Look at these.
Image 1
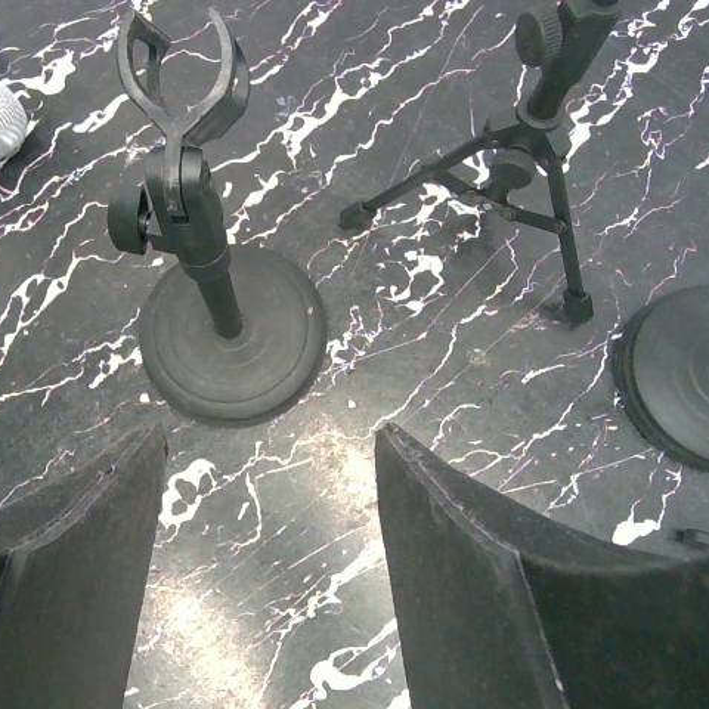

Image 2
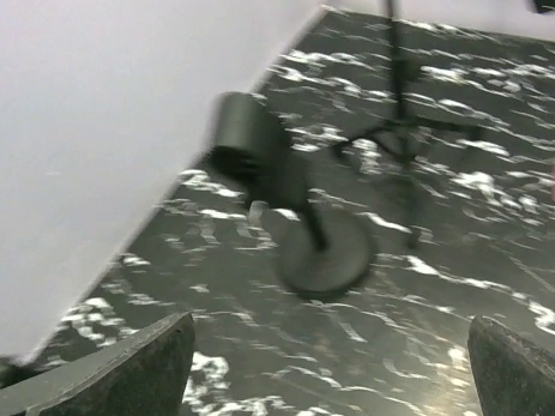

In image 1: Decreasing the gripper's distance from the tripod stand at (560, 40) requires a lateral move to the right.
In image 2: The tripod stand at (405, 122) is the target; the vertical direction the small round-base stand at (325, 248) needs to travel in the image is up.
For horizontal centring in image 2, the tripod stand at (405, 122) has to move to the left.
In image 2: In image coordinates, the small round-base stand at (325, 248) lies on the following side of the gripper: left.
